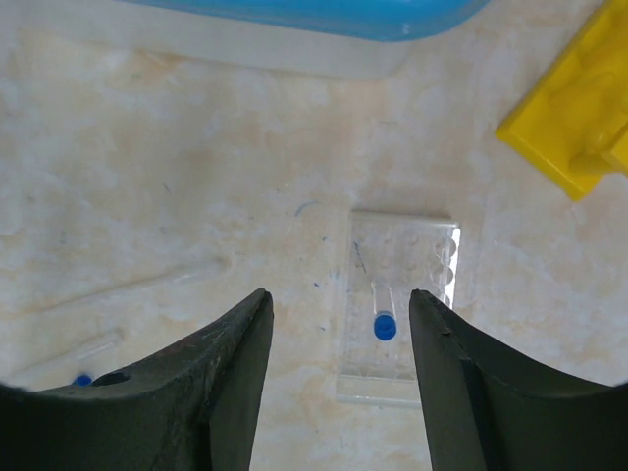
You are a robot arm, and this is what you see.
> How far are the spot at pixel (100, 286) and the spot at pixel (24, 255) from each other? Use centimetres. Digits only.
6
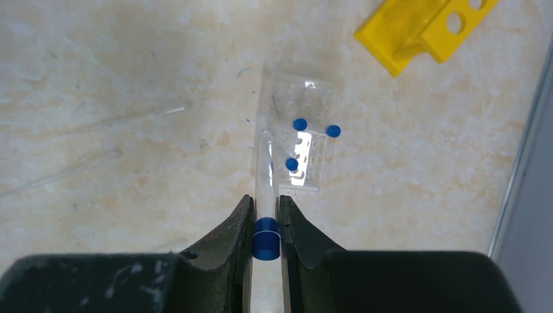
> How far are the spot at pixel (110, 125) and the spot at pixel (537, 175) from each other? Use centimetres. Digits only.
61
